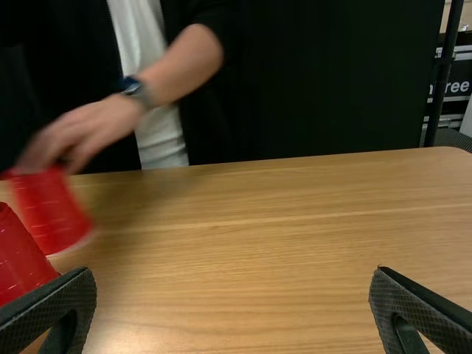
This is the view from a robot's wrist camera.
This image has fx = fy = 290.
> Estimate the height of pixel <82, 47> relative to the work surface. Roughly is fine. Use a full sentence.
Measured up from the work surface, pixel <82, 47> is at 26 cm.
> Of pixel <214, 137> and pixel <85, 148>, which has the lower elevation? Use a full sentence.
The one that's lower is pixel <214, 137>.
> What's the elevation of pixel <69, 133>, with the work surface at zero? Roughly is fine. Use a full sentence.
Pixel <69, 133> is 15 cm above the work surface.
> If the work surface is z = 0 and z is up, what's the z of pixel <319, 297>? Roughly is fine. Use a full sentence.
Pixel <319, 297> is 0 cm above the work surface.
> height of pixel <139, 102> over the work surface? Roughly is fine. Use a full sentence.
Pixel <139, 102> is 17 cm above the work surface.
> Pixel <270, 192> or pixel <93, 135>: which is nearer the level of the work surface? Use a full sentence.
The one that's lower is pixel <270, 192>.
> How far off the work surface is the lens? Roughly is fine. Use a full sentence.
The lens's height over the work surface is 24 cm.
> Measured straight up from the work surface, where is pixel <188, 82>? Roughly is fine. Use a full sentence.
Relative to the work surface, the height of pixel <188, 82> is 18 cm.
